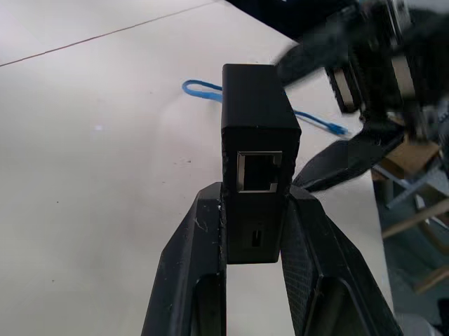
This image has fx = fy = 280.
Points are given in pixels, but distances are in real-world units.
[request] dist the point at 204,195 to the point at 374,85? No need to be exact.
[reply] Estimated: 4 inches.
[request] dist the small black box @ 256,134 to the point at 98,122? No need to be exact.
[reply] Estimated: 8 inches.
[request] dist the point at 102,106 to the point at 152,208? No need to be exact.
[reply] Estimated: 5 inches.
